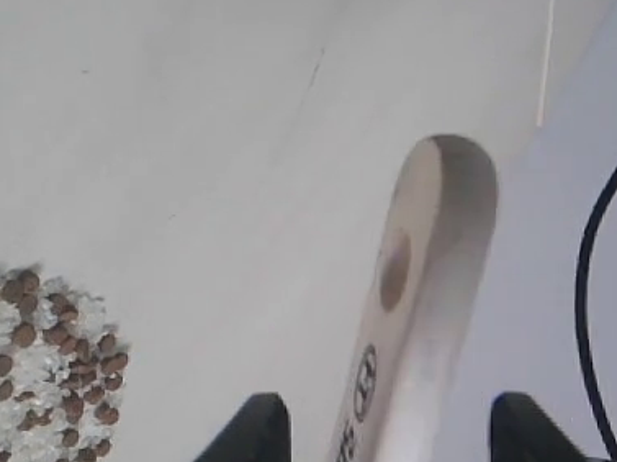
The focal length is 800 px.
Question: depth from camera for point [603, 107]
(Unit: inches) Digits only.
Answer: 34.2

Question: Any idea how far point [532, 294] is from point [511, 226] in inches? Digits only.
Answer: 3.2

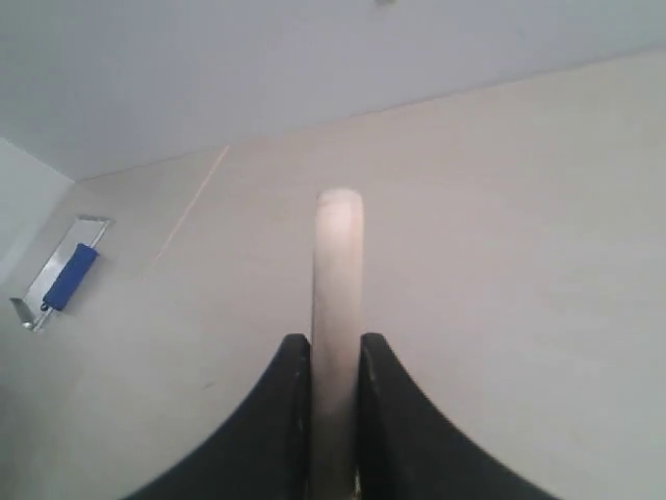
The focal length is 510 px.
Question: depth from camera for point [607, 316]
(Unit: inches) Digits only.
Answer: 11.3

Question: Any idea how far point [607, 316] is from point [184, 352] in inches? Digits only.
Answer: 18.5

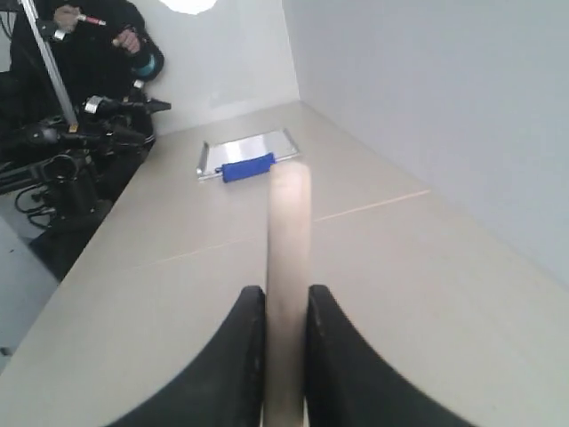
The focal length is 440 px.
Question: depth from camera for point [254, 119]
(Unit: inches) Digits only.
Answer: 75.7

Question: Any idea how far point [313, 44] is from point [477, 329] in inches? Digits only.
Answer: 51.2

